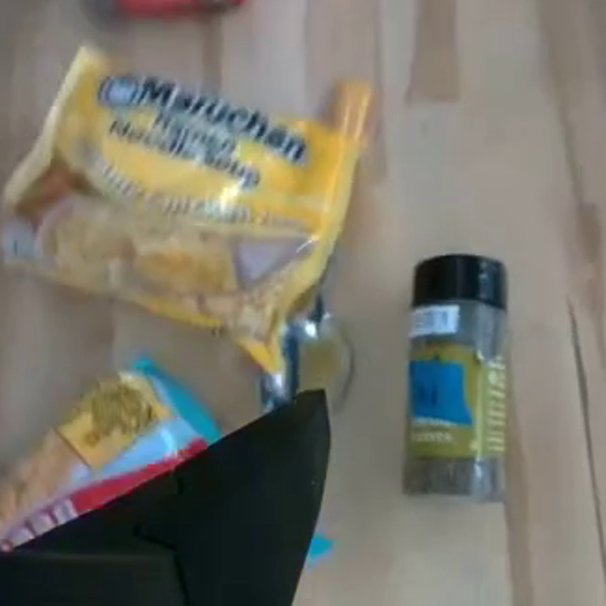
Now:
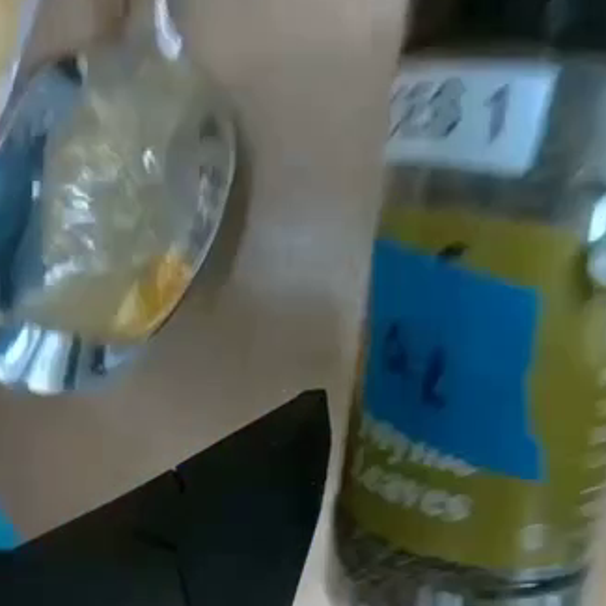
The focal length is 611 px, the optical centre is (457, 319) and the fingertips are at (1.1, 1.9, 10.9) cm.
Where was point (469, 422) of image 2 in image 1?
[447, 408]
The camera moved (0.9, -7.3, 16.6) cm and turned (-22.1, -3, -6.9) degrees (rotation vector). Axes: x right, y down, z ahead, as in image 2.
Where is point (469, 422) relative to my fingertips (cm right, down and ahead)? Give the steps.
Same point in image 1: (447, 408)
Lens distortion: small
With the camera's turn undone = (447, 408) rotated by (22.1, 3, 6.9) degrees = (483, 169)
Disparity in y = 169 - 422 = -253 px
Pixels from centre = 169 - 319 = -150 px
Depth = (focal length × move down - pixels from centre × move ahead) / disparity = (611 × (-7.3) - (-150) × 16.6) / (-253) = (-4460.3 - (-2490)) / (-253) = -1970.3 / (-253) = 7.8 cm
Right of the camera = (x - centre x) × depth / focal length = (469 - 457) × 7.8 / 611 = 0.2 cm
Down from the camera = (y - centre y) × depth / focal length = (422 - 319) × 7.8 / 611 = 1.3 cm
From the fingertips = (right, down, depth) - fingertips = (0.2, 1.3, 7.8) - (1.1, 1.9, 10.9) = (-0.9, -0.6, -3.1) cm
Between the fingers? maybe
